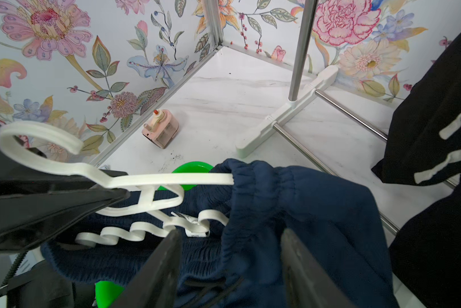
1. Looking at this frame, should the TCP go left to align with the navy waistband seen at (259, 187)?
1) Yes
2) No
2
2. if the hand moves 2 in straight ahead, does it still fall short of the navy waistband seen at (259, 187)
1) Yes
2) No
2
